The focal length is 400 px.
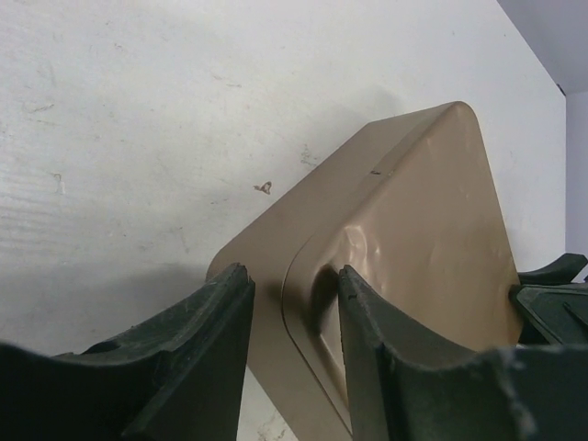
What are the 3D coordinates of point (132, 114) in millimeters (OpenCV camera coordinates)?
(-65, -43, 162)

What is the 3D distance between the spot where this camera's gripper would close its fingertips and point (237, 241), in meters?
0.047

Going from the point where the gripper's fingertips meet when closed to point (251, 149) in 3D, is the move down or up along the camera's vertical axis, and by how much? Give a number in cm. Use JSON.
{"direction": "up", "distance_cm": 5.5}

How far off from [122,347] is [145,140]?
0.368 ft

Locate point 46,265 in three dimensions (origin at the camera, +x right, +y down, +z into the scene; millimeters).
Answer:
(-86, 16, 140)

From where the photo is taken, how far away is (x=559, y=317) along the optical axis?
26.8 centimetres

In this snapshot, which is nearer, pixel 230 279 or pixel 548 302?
pixel 230 279

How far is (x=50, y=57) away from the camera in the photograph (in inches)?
5.59

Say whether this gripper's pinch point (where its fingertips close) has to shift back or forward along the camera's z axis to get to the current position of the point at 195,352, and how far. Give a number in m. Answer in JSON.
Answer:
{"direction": "back", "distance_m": 0.071}

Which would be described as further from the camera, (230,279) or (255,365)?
(255,365)

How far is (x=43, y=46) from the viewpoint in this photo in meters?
0.141

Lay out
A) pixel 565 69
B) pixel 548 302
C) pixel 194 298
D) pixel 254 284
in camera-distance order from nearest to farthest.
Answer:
pixel 194 298 → pixel 254 284 → pixel 548 302 → pixel 565 69

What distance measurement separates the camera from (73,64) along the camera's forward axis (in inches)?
5.80

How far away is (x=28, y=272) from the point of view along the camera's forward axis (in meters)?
0.136

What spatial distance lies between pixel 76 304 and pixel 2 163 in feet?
0.177

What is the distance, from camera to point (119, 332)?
0.156m

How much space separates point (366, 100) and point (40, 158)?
0.200 m

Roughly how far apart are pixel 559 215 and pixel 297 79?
1.923 feet

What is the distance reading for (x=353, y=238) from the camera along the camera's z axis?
0.510ft

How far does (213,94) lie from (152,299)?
97 mm

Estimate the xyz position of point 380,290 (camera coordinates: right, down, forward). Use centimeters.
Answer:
(3.7, 3.0, 16.6)

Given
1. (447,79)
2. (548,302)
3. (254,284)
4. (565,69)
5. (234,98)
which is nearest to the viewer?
(254,284)

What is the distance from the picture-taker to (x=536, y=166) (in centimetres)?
54.0

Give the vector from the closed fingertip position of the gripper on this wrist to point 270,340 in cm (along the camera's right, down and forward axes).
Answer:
(-0.8, 2.9, 0.9)

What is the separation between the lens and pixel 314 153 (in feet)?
0.772

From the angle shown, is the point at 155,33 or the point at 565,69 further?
the point at 565,69

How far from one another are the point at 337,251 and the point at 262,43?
0.409 ft
